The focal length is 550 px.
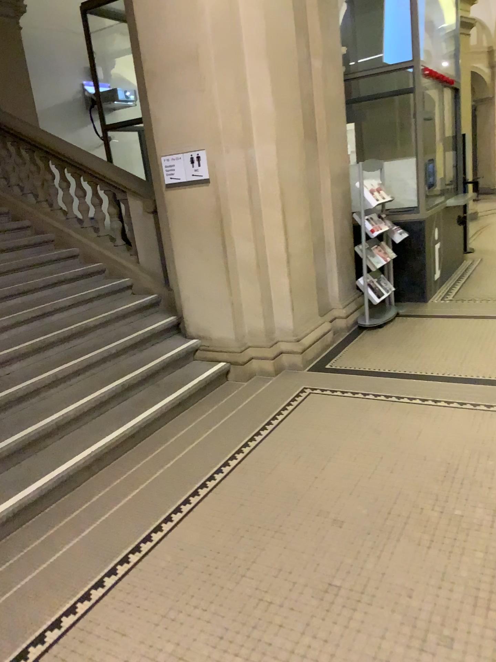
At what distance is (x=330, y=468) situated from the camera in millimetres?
2992

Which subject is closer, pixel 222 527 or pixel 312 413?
pixel 222 527

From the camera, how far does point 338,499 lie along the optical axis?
8.87 feet

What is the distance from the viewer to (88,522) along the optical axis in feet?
9.07

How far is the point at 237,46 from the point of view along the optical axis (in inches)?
157

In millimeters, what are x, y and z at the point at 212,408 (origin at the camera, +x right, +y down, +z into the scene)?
(-255, 617, 3990)

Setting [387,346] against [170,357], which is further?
[387,346]

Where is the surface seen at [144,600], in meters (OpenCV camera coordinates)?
(-0.41, 1.10, 2.19)

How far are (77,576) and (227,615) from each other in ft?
2.36

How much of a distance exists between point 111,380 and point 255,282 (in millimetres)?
1407

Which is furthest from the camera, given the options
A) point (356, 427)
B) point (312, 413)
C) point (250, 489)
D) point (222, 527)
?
point (312, 413)

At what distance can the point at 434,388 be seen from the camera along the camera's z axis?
12.6ft

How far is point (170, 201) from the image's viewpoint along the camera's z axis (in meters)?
4.36

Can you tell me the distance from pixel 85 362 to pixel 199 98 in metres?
2.13

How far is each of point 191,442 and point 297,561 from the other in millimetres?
1352

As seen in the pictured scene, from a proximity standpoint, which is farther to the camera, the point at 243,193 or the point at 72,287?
the point at 72,287

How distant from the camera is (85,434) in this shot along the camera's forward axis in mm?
3406

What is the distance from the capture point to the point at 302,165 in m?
4.82

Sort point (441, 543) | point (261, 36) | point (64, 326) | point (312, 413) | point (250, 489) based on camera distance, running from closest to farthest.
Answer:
point (441, 543) → point (250, 489) → point (312, 413) → point (261, 36) → point (64, 326)

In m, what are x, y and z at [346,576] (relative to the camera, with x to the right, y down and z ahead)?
(0.40, 1.01, 2.19)

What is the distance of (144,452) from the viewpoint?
343 cm

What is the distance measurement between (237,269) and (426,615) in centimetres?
296

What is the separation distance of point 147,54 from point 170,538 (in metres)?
3.39
